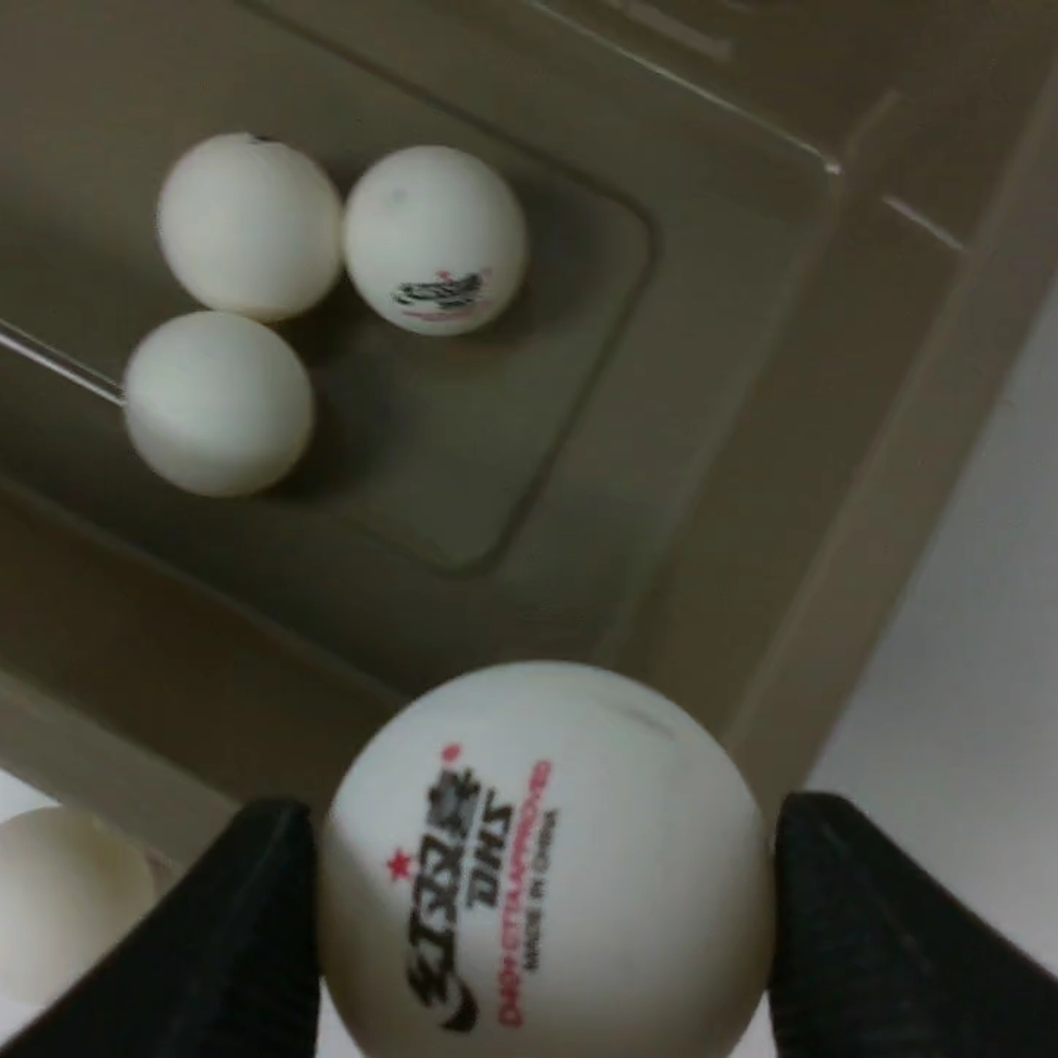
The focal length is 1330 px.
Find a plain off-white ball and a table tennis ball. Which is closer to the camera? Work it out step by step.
Plain off-white ball: pixel (250, 210), depth ≈ 27.4 cm
Table tennis ball: pixel (544, 847), depth ≈ 10.1 cm
Compare the depths: 10.1 < 27.4
Closer: table tennis ball
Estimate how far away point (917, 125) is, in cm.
27.2
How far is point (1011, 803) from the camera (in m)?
0.295
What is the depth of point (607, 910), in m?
0.100
